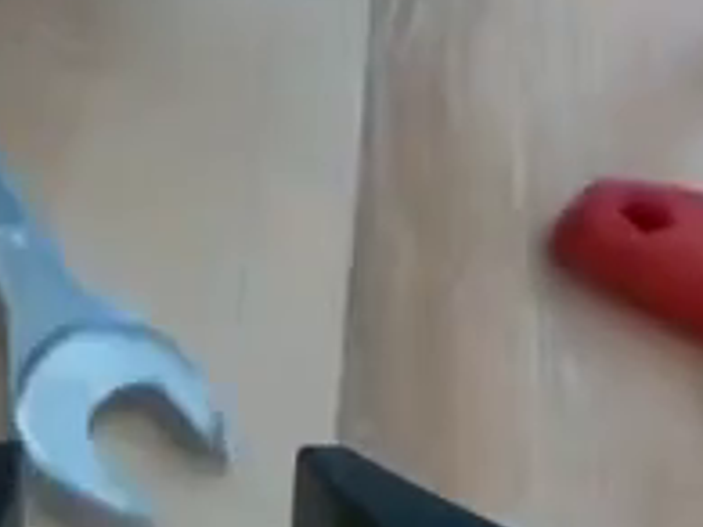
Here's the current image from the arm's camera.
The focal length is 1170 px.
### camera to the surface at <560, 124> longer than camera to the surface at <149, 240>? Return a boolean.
true

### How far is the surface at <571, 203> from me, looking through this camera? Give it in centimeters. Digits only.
21.7

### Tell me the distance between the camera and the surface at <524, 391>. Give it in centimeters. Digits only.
19.5

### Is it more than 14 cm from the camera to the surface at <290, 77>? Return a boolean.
true

